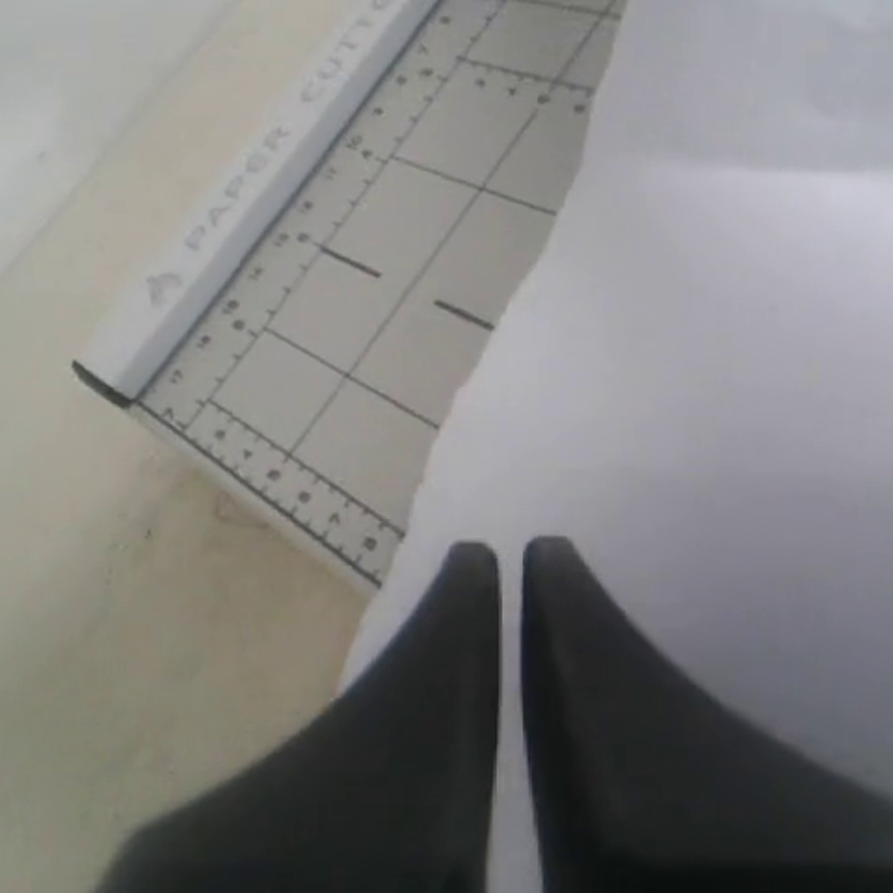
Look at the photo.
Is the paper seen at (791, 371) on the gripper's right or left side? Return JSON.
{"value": "right"}
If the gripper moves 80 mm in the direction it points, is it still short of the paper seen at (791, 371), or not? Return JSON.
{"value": false}
